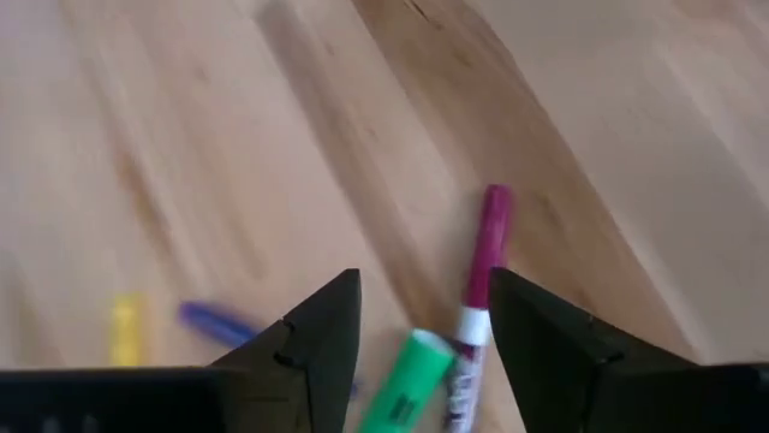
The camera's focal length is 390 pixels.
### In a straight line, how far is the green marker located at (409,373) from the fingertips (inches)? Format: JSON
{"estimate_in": 2.3}

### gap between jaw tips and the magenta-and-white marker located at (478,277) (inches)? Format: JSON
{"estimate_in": 2.0}

